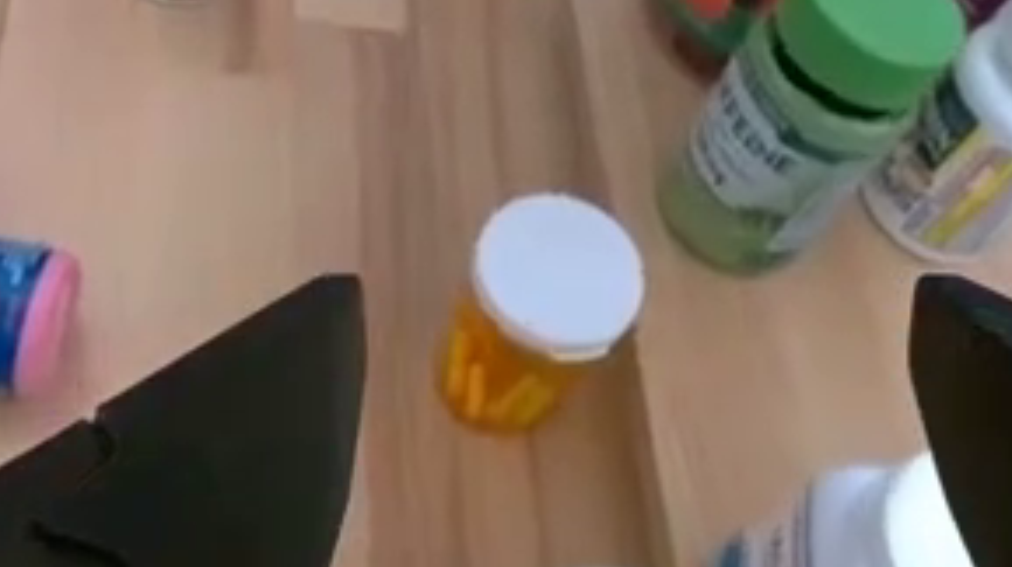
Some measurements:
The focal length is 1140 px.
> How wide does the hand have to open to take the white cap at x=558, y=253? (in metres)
That'd be about 0.04 m.
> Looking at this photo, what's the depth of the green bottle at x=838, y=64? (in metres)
0.27 m, roughly.
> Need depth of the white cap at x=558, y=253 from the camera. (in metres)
Somewhere near 0.30 m.
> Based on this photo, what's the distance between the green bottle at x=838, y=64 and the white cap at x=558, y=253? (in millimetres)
That's roughly 85 mm.
